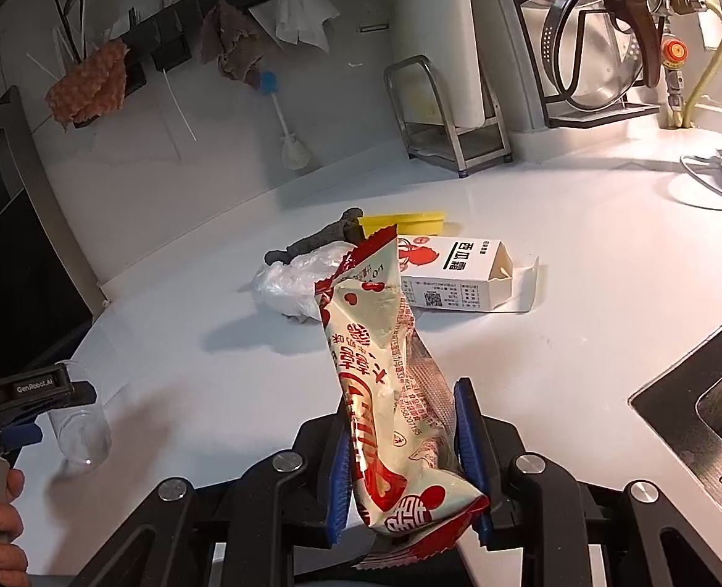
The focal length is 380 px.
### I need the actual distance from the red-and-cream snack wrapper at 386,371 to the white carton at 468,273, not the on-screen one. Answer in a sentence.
The distance is about 128 mm.

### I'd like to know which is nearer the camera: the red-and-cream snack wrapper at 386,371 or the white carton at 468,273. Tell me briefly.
Looks like the red-and-cream snack wrapper.

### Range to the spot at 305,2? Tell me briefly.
441 mm or so.

